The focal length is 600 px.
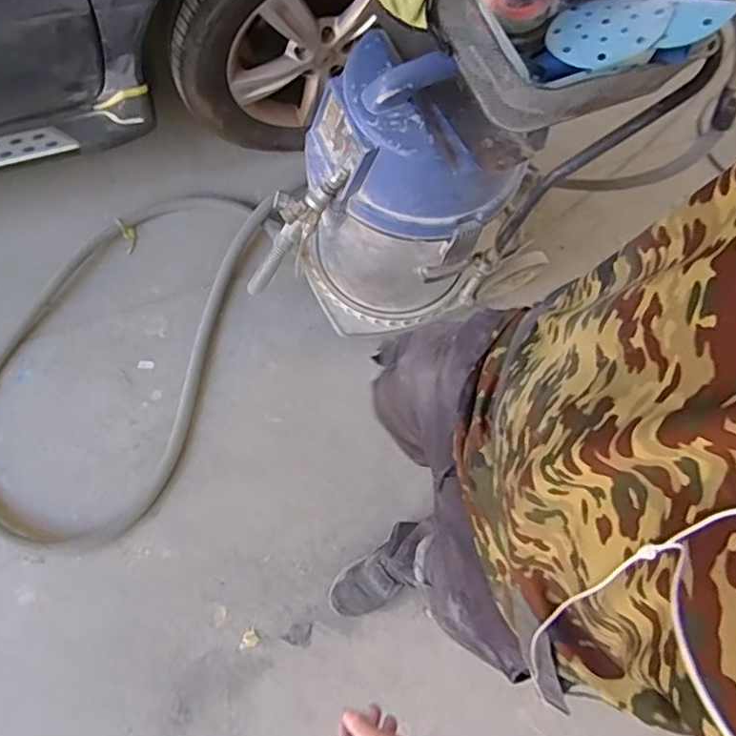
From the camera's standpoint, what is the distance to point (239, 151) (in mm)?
1533

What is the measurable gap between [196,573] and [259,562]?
0.458 ft

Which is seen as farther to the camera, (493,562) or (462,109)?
(462,109)

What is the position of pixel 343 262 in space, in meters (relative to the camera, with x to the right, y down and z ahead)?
(-0.054, -0.219, 1.225)

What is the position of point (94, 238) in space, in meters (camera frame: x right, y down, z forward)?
(-0.695, -0.328, 1.445)

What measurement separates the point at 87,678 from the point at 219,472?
19.43 inches

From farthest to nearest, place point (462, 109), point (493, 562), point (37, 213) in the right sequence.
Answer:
point (37, 213) > point (462, 109) > point (493, 562)

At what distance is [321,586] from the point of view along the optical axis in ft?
4.403

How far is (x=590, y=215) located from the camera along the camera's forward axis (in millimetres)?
1691

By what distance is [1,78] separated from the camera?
1060 mm

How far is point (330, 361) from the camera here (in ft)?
4.737

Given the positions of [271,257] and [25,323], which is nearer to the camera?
[271,257]

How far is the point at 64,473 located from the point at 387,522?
74.6 cm

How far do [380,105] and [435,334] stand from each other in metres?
0.354

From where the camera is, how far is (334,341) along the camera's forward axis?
144.7cm

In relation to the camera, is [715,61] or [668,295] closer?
[668,295]

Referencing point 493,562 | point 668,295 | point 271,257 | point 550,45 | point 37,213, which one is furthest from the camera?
point 37,213

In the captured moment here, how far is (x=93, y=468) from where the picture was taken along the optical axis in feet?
4.431

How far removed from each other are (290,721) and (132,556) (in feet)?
1.560

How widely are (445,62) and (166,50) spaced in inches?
28.07

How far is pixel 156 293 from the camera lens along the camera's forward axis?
1502mm

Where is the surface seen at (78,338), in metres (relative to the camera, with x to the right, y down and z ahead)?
(-0.713, -0.072, 1.411)

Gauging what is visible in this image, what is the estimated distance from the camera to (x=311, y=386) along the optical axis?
1.430m
